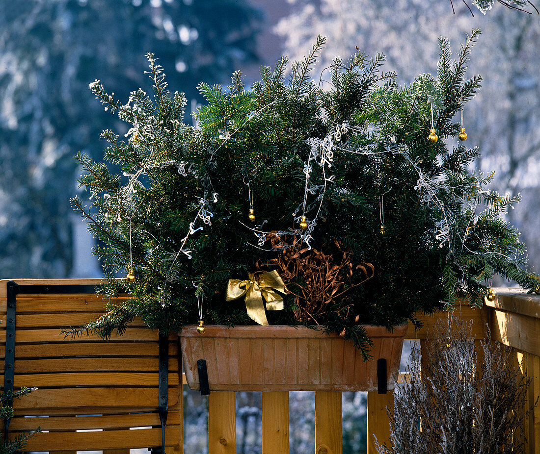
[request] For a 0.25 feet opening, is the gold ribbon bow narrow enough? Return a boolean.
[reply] false
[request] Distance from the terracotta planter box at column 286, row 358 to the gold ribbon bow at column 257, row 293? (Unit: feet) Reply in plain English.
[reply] The distance is about 0.6 feet.
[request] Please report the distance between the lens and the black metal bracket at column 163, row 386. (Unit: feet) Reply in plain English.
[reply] Close to 6.5 feet.
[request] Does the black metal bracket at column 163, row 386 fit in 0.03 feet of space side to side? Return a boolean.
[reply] false
